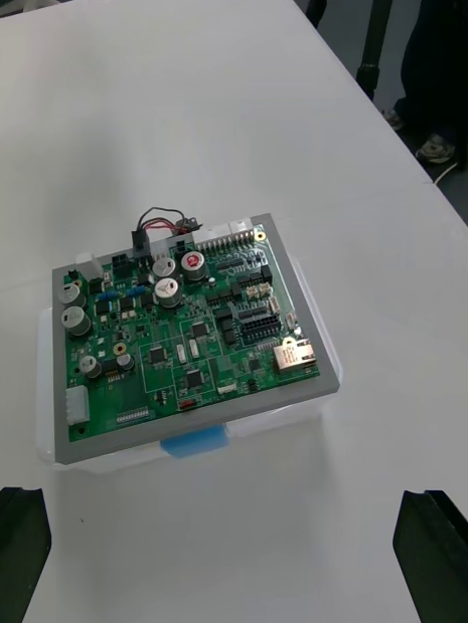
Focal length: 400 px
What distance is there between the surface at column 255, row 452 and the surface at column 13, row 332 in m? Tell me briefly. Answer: Straight line: 0.32 m.
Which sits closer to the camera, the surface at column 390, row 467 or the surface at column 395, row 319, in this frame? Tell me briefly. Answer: I'd say the surface at column 390, row 467.
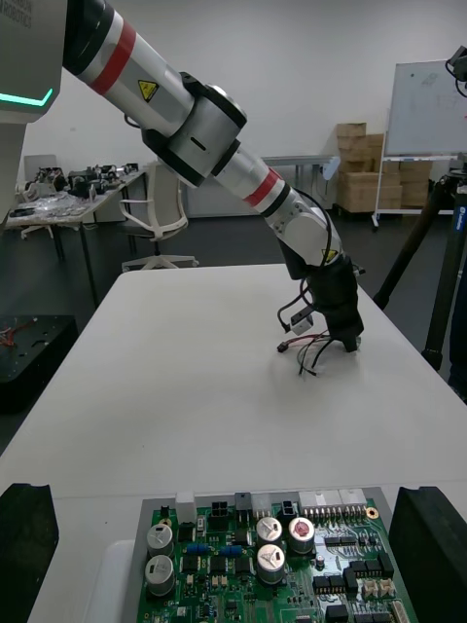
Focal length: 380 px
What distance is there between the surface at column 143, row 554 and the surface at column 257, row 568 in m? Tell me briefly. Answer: Straight line: 0.08 m.
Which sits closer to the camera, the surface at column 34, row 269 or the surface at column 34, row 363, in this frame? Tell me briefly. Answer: I'd say the surface at column 34, row 363.
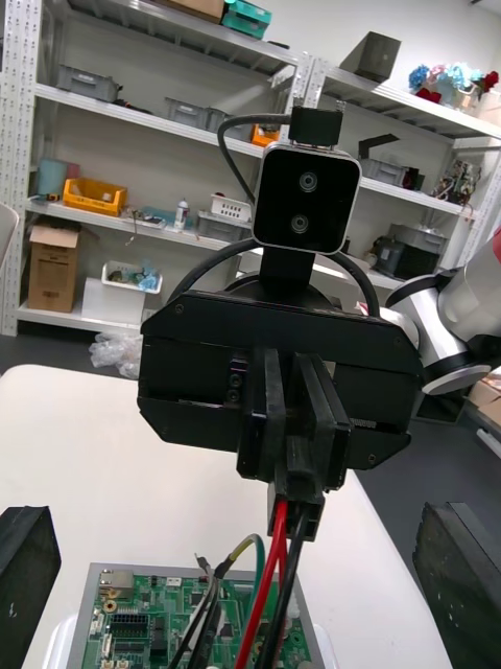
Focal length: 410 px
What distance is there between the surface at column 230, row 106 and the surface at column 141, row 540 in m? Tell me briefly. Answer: Straight line: 2.73 m.
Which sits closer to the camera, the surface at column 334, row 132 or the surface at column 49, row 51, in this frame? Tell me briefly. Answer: I'd say the surface at column 334, row 132.
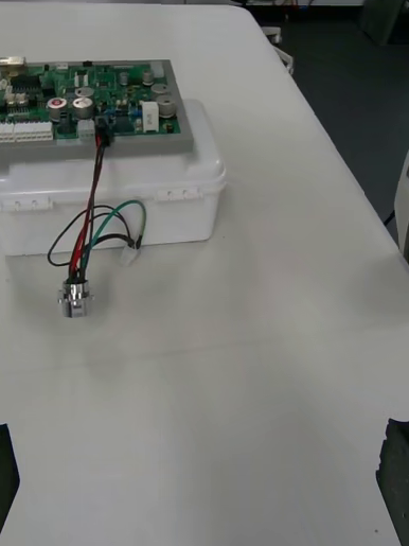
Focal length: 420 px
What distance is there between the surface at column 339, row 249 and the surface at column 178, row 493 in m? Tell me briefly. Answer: Straight line: 0.33 m.
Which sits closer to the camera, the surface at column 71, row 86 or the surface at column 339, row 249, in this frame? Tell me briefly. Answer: I'd say the surface at column 71, row 86.
